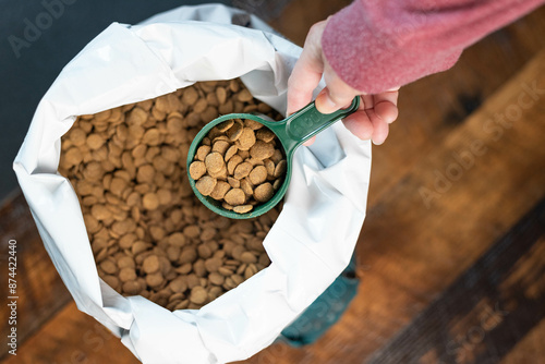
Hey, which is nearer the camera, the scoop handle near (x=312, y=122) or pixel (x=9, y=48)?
Going with the scoop handle near (x=312, y=122).
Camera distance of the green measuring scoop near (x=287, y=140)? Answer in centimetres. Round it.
It's about 65 centimetres away.
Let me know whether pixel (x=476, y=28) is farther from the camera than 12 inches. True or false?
true
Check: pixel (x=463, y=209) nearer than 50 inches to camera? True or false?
true
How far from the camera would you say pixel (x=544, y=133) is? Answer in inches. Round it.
Its depth is about 31 inches.
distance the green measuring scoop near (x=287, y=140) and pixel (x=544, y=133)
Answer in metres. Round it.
~0.31 metres
